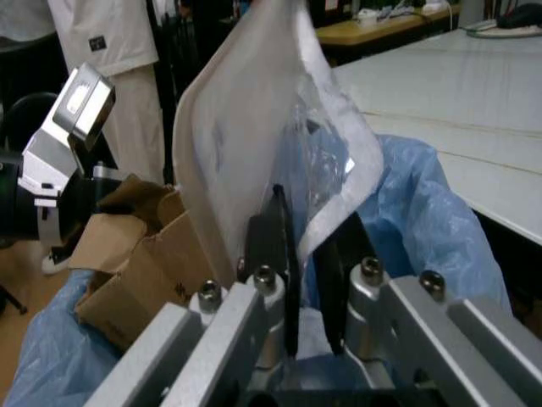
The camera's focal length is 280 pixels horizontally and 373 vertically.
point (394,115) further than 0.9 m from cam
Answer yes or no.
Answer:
no
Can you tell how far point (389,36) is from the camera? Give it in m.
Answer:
~1.264 m
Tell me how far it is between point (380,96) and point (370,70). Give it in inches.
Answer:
~6.3 in
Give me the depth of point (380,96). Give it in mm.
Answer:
~464 mm
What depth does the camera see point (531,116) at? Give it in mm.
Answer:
~318 mm
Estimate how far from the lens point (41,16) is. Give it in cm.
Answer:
~119.5 cm
